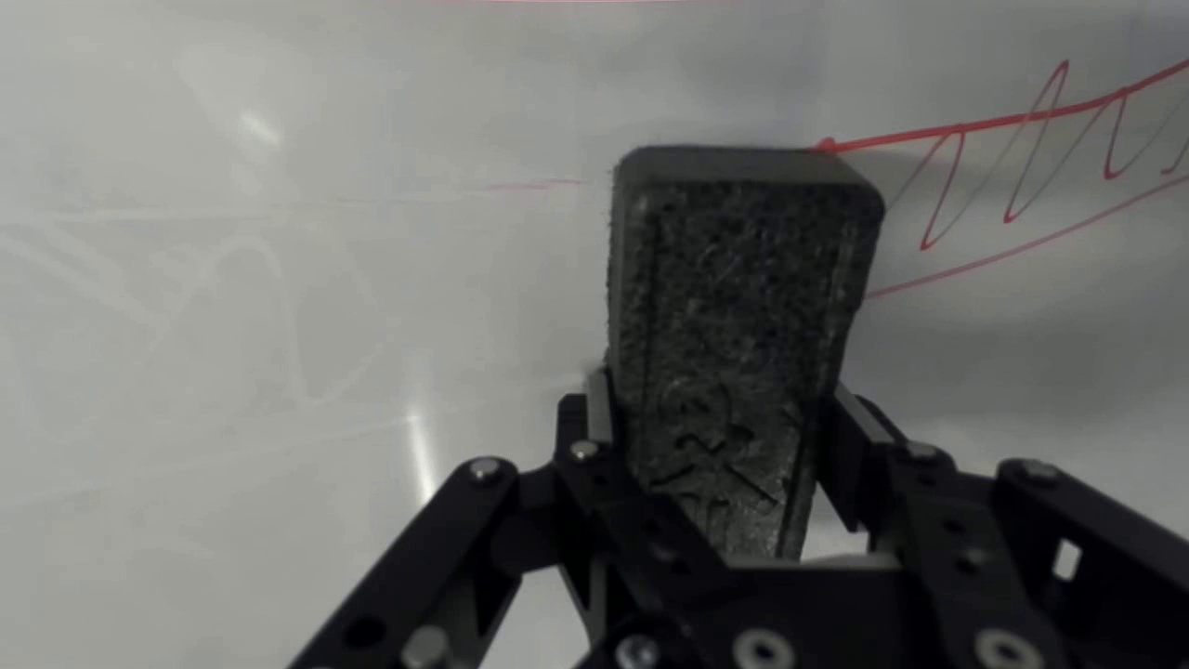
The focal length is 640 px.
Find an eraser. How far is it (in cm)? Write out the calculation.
Position in the image: (733, 306)
Endpoints: (610, 344), (841, 358)
Size in pixels = √((841 - 610)² + (358 - 344)²) = 231 px
Actual size ≈ 5.2 cm
Distance from the camera = focal length · actual size / size in pixels = 640 · 5.2 / 231 = 14.4 cm
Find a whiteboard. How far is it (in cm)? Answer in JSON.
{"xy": [167, 577], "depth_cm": 14.8}
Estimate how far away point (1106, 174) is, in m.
0.208
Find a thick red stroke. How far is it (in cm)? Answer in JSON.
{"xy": [987, 128], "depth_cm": 18.3}
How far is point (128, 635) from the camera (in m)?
0.150
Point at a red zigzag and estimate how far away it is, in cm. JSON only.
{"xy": [951, 189], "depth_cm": 18.7}
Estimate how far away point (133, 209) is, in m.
0.122
